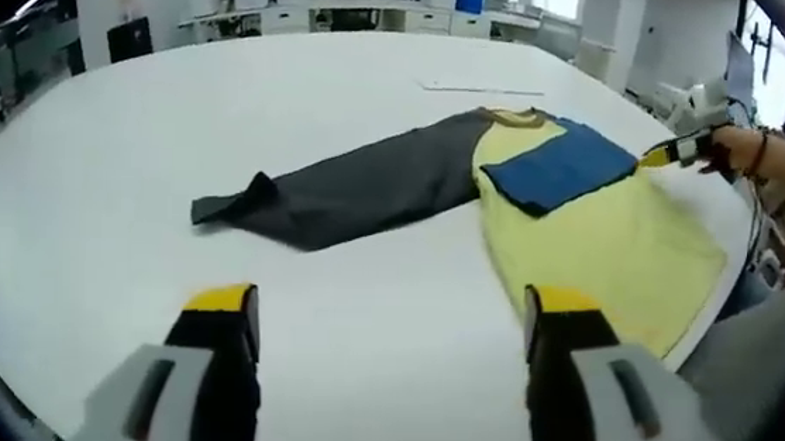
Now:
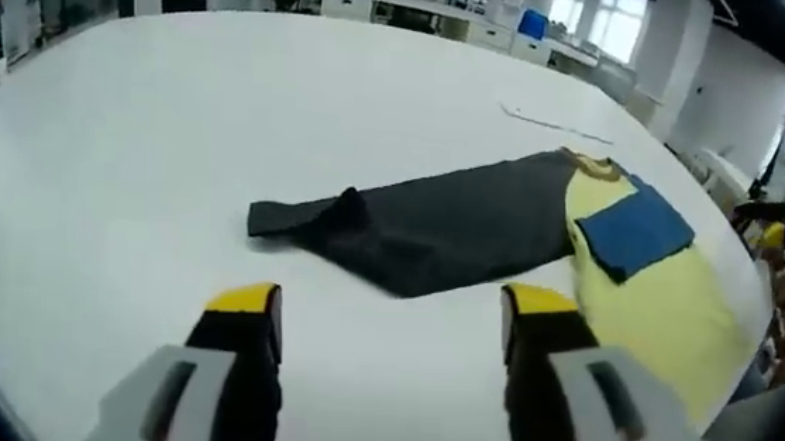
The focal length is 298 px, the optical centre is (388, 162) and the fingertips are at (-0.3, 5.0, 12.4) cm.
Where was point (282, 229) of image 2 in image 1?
[211, 215]
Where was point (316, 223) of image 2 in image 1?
[234, 206]
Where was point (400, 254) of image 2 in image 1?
[308, 218]
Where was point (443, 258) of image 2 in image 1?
[346, 217]
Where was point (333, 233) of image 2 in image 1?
[253, 211]
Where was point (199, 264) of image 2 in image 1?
[160, 253]
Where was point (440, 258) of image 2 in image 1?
[343, 217]
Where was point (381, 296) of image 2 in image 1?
[292, 252]
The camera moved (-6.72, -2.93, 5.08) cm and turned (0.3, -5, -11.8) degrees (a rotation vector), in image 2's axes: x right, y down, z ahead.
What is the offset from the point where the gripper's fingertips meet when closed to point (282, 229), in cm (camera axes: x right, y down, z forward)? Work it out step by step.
Match in image 1: (211, 215)
Lens distortion: significant, but it mostly cancels in the depth
With the camera's turn undone = (211, 215) rotated by (-0.3, 5, 11.8) degrees = (238, 181)
Shift in y = 181 - 229 = -48 px
Pixels from centre = 181 - 162 = 19 px
Depth = (focal length * move down - pixels from centre * move ahead) / shift = (298 * (-2.93) - 19 * 5.08) / (-48) = (-873.14 - 96.52) / (-48) = -969.66 / (-48) = 20.2 cm
Right of the camera ≈ -7.7 cm
Down from the camera ≈ 4.8 cm
From the fingertips = (right, down, depth) - fingertips = (-7.7, 4.8, 20.2) - (-0.3, 5.0, 12.4) = (-7.4, -0.2, 7.8) cm
Between the fingers? no
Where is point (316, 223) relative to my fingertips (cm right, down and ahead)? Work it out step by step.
Match in image 1: (234, 206)
Lens distortion: too large to triangulate
Depth by eye ≈ 20.1 cm
Right of the camera ≈ -5.0 cm
Down from the camera ≈ 4.2 cm
From the fingertips = (right, down, depth) - fingertips = (-5.0, 4.2, 20.1) - (-0.3, 5.0, 12.4) = (-4.7, -0.8, 7.7) cm
Between the fingers? no
